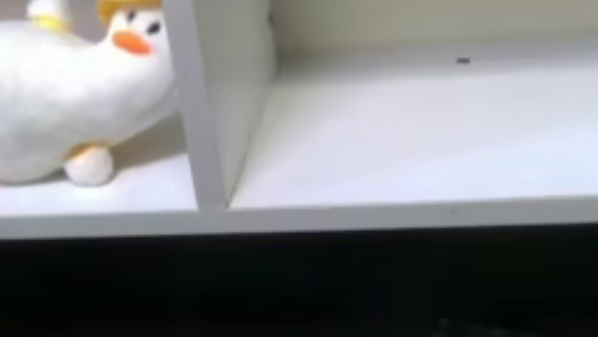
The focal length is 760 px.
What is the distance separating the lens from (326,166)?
0.353 meters

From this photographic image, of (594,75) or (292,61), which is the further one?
(292,61)

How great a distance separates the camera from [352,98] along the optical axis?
0.423 m

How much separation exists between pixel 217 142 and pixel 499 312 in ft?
0.551

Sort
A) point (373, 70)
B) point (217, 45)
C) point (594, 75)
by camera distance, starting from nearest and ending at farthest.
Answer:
point (217, 45) < point (594, 75) < point (373, 70)

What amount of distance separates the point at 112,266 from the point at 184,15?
0.706 feet

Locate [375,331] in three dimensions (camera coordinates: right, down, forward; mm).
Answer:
(37, 81, 380)

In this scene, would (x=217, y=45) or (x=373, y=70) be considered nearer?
(x=217, y=45)

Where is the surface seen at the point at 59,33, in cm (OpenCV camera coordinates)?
(-11.6, -6.5, 36.2)

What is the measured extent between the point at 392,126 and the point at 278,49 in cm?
13.4

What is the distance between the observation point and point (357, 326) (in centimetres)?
38.3

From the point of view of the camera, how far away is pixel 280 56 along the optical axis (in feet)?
1.616

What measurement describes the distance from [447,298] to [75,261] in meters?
0.226

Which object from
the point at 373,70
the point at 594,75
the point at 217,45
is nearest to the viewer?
the point at 217,45

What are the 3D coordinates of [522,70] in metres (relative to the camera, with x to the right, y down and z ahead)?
(0.122, -0.054, 0.433)

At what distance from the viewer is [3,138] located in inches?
13.63

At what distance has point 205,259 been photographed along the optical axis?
0.446 metres

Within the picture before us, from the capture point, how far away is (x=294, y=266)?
436mm

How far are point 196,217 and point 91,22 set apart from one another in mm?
170

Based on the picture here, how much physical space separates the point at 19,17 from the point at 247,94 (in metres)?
0.177

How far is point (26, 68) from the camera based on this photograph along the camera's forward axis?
342mm

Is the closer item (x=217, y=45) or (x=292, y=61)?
(x=217, y=45)

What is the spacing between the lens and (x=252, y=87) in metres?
0.399
